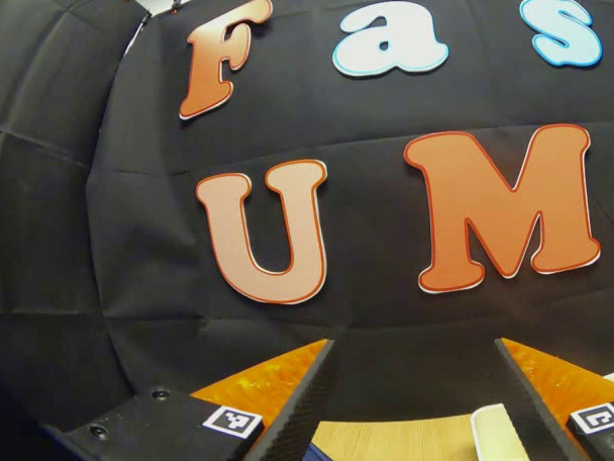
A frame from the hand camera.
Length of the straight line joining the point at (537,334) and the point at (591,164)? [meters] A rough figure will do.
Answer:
0.42 m
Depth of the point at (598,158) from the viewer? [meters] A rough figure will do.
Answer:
0.42 m
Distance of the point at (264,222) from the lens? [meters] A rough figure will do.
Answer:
0.68 m
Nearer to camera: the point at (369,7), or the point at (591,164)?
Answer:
the point at (591,164)
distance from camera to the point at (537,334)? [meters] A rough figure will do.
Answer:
0.52 m
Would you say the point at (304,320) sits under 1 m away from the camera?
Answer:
yes
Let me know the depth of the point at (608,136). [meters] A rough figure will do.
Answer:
0.40 m
